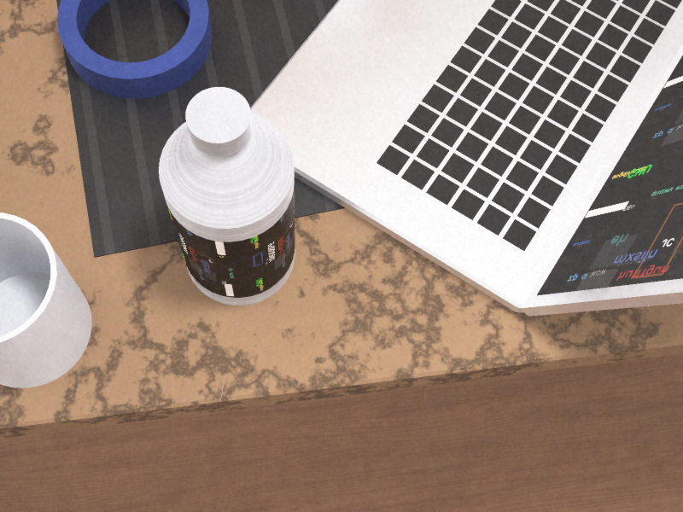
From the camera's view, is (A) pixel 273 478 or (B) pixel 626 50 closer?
(B) pixel 626 50

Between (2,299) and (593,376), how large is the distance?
97.7 centimetres

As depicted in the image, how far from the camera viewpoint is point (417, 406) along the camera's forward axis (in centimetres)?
129.8

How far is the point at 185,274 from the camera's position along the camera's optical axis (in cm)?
56.8

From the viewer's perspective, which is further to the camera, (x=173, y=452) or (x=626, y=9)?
(x=173, y=452)

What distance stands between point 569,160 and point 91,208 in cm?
31.4

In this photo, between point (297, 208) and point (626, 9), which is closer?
point (297, 208)

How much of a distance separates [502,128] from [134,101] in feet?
0.817

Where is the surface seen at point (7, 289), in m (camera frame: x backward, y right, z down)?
(-0.555, -0.206, 0.021)

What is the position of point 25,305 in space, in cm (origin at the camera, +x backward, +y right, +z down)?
(-55.2, -19.4, 3.0)

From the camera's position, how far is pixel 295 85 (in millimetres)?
609

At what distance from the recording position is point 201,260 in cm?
50.2

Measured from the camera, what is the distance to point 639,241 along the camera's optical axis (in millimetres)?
497

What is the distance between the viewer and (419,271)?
1.890ft

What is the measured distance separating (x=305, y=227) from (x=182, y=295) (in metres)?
0.090

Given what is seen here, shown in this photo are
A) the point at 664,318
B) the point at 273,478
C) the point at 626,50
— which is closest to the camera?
the point at 664,318

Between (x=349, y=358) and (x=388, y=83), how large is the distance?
0.630ft

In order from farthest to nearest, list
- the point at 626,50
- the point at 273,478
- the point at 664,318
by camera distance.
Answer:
the point at 273,478 > the point at 626,50 > the point at 664,318

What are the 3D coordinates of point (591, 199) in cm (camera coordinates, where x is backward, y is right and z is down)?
(-58.2, 16.1, -3.7)

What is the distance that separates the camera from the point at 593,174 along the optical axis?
59.3cm

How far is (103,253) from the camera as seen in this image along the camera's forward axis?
1.871 feet

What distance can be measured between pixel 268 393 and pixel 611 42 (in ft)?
1.120

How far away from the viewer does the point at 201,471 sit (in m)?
1.250
